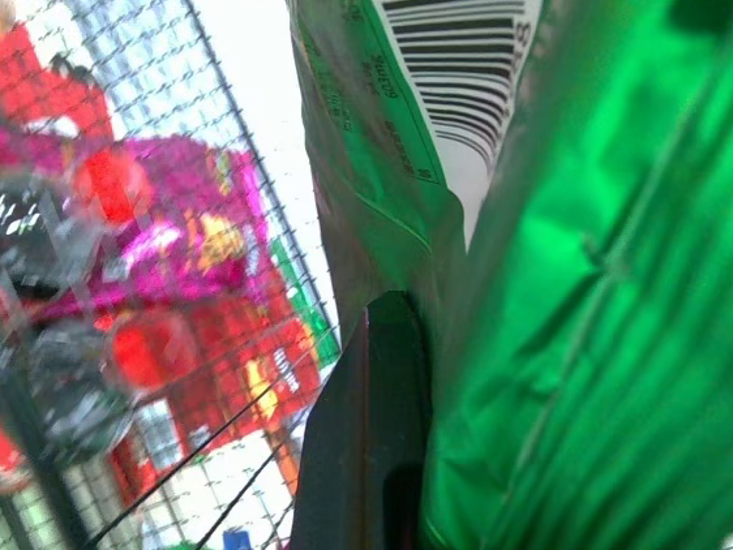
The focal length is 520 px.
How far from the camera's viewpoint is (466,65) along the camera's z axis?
0.064m

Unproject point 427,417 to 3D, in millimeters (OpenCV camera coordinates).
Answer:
(8, 18, 64)

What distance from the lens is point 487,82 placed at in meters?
0.063

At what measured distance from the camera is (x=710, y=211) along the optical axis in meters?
0.047

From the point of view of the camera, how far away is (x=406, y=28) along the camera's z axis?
0.218 ft

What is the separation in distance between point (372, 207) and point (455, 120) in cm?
3.3

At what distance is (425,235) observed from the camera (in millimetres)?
79

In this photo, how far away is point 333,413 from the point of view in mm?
68

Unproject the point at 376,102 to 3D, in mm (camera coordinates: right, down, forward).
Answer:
(2, -26, 78)

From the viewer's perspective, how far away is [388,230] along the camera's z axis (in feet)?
0.308

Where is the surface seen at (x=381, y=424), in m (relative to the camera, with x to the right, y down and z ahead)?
(0.002, 0.019, 0.064)

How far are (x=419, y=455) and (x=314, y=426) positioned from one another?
14 mm

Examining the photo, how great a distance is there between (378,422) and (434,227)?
2.9cm

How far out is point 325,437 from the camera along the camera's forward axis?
0.066 m

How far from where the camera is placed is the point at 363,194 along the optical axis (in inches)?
3.90

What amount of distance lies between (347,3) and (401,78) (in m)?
0.013
